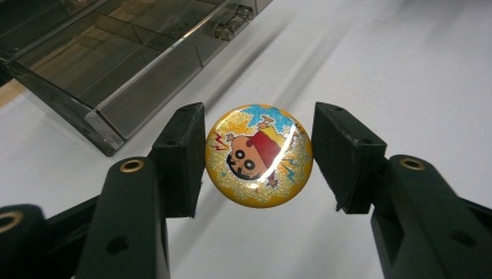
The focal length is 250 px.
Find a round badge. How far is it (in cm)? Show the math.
Location: (259, 151)
Edges: (259, 105), (259, 207)
Apparent span = 207 - 105 = 102 px
True span ≈ 4.2 cm
Distance = focal length · true span / apparent span = 250 · 4.2 / 102 = 10.3 cm
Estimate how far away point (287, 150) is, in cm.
10.1
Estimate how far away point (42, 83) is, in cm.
16.7
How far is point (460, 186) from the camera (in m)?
0.162
